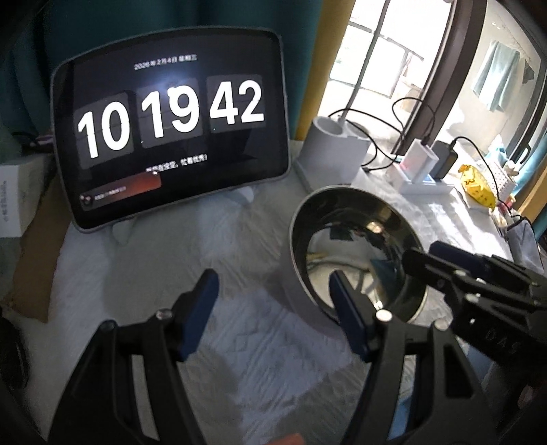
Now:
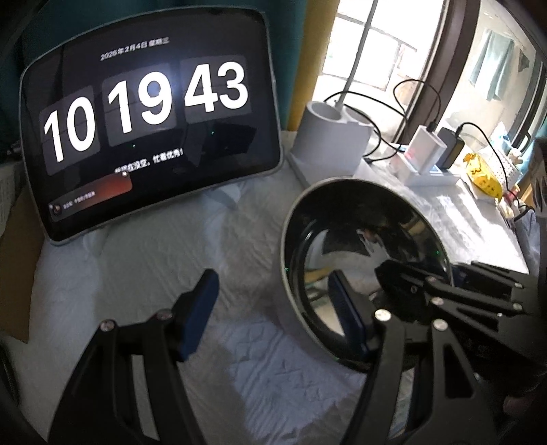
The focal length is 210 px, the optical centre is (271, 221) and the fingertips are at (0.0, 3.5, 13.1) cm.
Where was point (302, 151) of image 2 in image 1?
[307, 160]
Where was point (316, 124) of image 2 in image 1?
[320, 137]
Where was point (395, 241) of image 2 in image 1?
[385, 242]
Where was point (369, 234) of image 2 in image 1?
[363, 235]
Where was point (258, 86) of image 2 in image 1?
[272, 104]
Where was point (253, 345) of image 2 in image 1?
[261, 320]
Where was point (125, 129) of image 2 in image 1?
[157, 134]
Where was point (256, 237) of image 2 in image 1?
[266, 231]
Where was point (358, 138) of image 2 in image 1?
[356, 150]
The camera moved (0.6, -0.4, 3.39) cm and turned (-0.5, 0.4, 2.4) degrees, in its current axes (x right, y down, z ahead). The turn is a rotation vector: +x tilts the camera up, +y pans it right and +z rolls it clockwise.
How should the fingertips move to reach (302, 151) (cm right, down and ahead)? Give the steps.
Match in image 1: (307, 160)
Lens distortion: small
Corrected for the turn = (307, 160) rotated by (0.5, -0.4, -2.4) degrees = (303, 157)
Parallax in y = 157 − 151 = 6 px, too small to triangulate
Depth by eye ≈ 21.6 cm
Right of the camera ≈ 3.3 cm
Down from the camera ≈ -7.5 cm
From the fingertips = (right, down, depth) − fingertips = (3.3, -7.5, 21.6) − (0.0, 3.5, 13.1) = (3.3, -11.0, 8.5) cm
Between the fingers? no
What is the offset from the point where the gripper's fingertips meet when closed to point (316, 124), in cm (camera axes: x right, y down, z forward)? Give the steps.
Match in image 1: (320, 137)
Lens distortion: too large to triangulate
Depth by eye ≈ 18.8 cm
Right of the camera ≈ 4.4 cm
Down from the camera ≈ -9.5 cm
From the fingertips = (right, down, depth) − fingertips = (4.4, -9.5, 18.8) − (0.0, 3.5, 13.1) = (4.4, -13.0, 5.7) cm
Between the fingers? no
